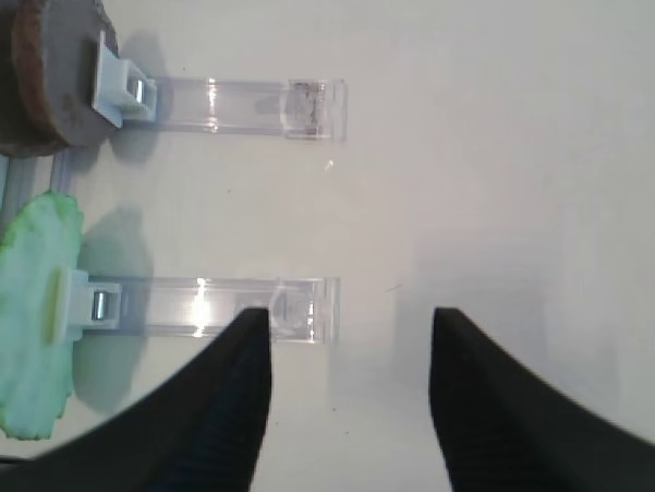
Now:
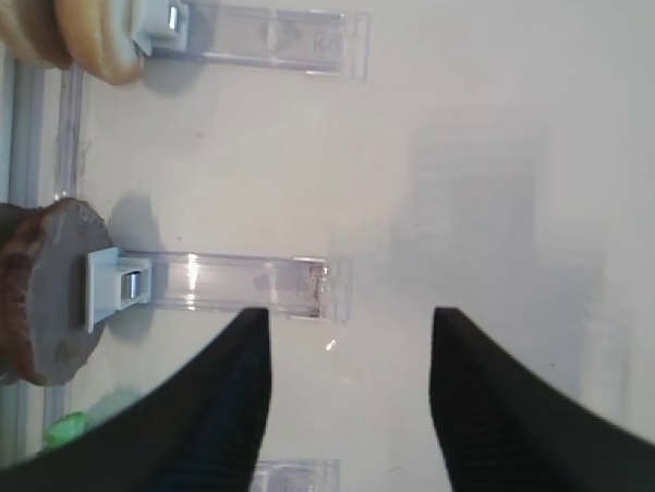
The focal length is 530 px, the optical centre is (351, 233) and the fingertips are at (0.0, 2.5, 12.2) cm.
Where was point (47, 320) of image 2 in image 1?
[58, 57]
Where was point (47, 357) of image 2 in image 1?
[55, 93]
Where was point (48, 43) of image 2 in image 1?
out of view
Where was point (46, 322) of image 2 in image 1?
[57, 57]
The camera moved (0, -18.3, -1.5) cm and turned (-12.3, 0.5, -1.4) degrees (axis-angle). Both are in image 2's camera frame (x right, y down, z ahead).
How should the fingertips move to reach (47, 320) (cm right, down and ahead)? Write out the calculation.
Match in image 1: (58, 57)
Lens distortion: small
With the camera's turn undone = (58, 57) rotated by (12.3, -0.5, 1.4) degrees = (27, -91)
Shift in y = -91 - 320 = -411 px
Pixels from centre = -91 - 233 = -324 px
Depth = (focal length × move down - pixels from centre × move ahead) / shift = (530 × (-18.3) - (-324) × (-1.5)) / (-411) = (-9699 - 486) / (-411) = -10185 / (-411) = 24.8 cm
Right of the camera = (x - centre x) × depth / focal length = (47 - 351) × 24.8 / 530 = -14.2 cm
Down from the camera = (y - centre y) × depth / focal length = (320 - 233) × 24.8 / 530 = 4.1 cm
From the fingertips = (right, down, depth) - fingertips = (-14.2, 4.1, 24.8) - (0.0, 2.5, 12.2) = (-14.2, 1.6, 12.6) cm
Between the fingers? no
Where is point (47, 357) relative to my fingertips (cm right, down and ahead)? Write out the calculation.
Match in image 1: (55, 93)
Lens distortion: small
With the camera's turn undone = (55, 93) rotated by (12.3, -0.5, 1.4) degrees = (28, -48)
Shift in y = -48 - 357 = -405 px
Pixels from centre = -48 - 233 = -281 px
Depth = (focal length × move down - pixels from centre × move ahead) / shift = (530 × (-18.3) - (-281) × (-1.5)) / (-405) = (-9699 - 421.5) / (-405) = -10120.5 / (-405) = 25.0 cm
Right of the camera ≈ -14.2 cm
Down from the camera ≈ 5.7 cm
From the fingertips = (right, down, depth) - fingertips = (-14.2, 5.7, 25.0) - (0.0, 2.5, 12.2) = (-14.2, 3.2, 12.8) cm
Between the fingers? no
